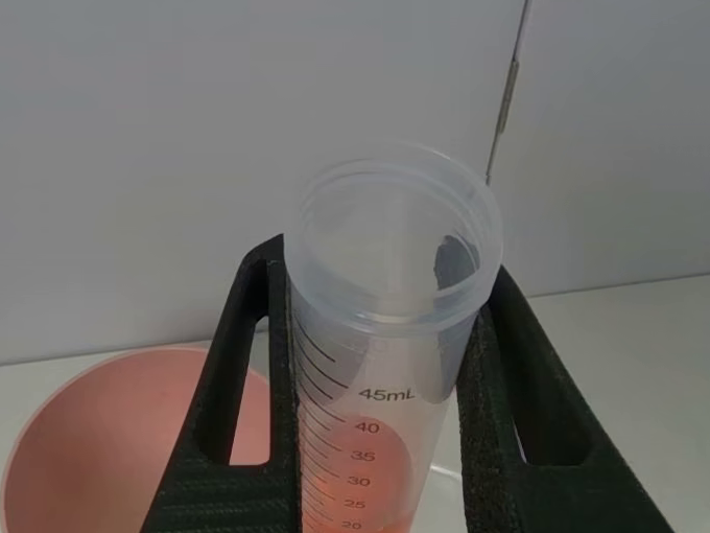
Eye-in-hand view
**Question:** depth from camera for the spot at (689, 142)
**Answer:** 0.444m

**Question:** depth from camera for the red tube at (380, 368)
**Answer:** 0.104m

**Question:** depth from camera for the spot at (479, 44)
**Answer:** 0.359m

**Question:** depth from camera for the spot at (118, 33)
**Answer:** 0.309m

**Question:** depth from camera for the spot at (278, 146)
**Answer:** 0.375m

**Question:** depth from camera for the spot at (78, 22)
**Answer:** 0.301m

